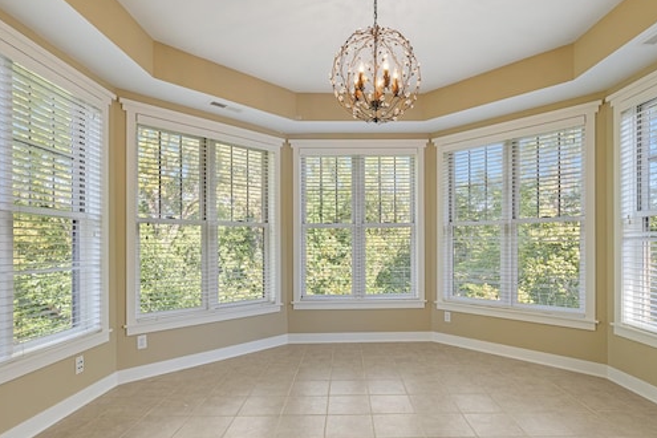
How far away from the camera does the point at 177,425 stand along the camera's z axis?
2.67m

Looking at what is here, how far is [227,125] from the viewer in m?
4.41

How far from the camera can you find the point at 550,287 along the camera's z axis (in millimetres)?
3842

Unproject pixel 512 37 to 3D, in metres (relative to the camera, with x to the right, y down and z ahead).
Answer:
(1.57, -1.52, 3.30)

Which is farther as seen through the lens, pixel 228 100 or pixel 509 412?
pixel 228 100

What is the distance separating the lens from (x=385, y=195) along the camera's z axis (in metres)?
4.91

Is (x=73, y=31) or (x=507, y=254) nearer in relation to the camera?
(x=73, y=31)

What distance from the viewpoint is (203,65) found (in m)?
3.81

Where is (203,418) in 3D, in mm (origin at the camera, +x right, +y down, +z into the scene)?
(-886, 1436, 2758)

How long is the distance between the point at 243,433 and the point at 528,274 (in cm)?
321

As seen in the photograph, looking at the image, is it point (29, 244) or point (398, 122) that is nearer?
point (29, 244)

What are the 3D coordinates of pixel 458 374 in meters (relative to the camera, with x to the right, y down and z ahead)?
(1.23, 1.48, 3.51)

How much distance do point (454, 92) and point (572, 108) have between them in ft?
3.84

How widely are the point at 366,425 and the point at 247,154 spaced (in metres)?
3.23

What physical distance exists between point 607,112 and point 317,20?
108 inches

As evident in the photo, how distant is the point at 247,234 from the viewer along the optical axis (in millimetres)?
4604

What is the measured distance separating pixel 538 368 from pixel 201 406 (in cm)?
314

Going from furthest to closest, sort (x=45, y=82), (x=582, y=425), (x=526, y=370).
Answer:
(x=526, y=370), (x=45, y=82), (x=582, y=425)

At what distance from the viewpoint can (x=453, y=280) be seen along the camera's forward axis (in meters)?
4.65

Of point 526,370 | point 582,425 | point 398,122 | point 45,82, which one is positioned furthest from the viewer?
point 398,122

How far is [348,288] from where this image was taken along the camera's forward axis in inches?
191

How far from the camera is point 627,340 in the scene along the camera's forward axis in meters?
3.14

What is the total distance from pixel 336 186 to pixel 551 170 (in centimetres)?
242
